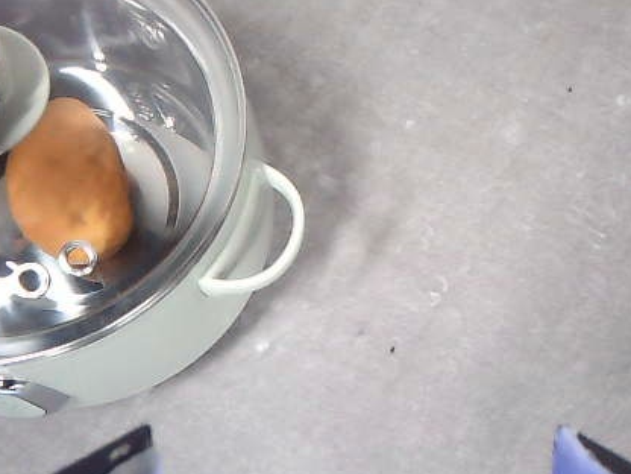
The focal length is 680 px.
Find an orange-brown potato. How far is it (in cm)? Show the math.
Pixel: (67, 183)
Opposite edges: (55, 98), (74, 238)
Size in the image = √((74 − 55)² + (238 − 98)²) = 141 px
Actual size ≈ 8.2 cm
Depth = focal length × actual size / size in the image = 680 × 8.2 / 141 = 39.5 cm
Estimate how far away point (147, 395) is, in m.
0.442
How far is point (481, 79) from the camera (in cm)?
50.9
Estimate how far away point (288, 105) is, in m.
0.497
